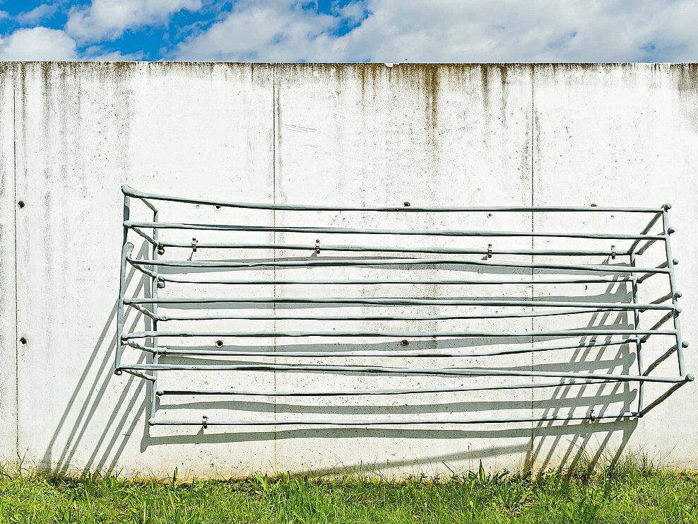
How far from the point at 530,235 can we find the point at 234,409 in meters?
1.63

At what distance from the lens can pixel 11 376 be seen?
3.22 meters

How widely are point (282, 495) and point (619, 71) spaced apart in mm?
2558

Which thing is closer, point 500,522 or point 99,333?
point 500,522

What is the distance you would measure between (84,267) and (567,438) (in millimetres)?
2476

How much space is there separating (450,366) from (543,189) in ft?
3.17

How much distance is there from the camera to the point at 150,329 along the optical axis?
10.3 ft

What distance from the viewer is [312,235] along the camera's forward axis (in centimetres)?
308

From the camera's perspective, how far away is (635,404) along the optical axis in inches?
122

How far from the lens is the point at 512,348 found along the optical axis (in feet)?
10.1

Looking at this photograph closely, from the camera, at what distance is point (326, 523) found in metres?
2.69

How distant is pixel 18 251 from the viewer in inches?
125

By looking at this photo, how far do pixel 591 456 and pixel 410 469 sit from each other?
89 cm

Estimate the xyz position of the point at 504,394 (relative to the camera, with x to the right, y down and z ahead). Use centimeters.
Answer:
(76, 64, 309)

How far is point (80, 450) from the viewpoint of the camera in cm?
321

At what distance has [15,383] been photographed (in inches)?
127

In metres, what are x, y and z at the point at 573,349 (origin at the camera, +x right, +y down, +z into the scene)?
(1.10, 0.43, 3.10)

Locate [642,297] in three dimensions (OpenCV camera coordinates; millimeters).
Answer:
(1438, 173, 3081)

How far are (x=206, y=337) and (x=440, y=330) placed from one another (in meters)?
1.12
